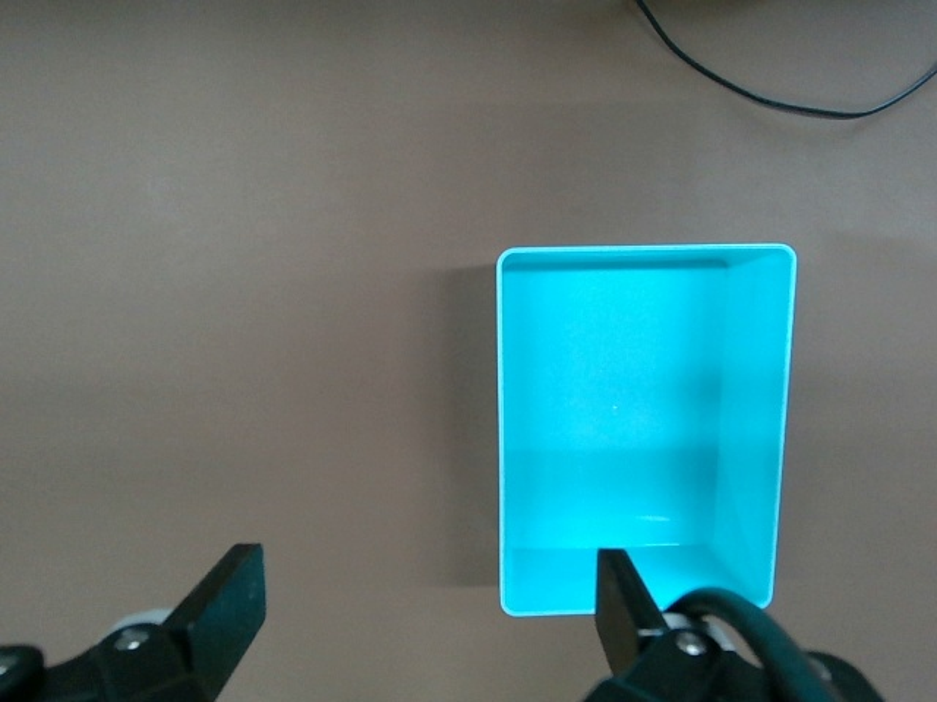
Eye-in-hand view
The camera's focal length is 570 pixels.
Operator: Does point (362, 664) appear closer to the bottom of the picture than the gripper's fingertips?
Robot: Yes.
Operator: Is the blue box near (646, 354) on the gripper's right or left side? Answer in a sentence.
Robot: Aligning the TCP with the blue box requires a shift to the right.
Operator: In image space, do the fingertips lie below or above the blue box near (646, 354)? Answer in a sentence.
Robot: The fingertips appear below the blue box near (646, 354) in the photo.
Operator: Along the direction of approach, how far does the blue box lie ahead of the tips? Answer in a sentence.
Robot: The fingertips would draw level with the blue box after a forward move of 40.0 cm.
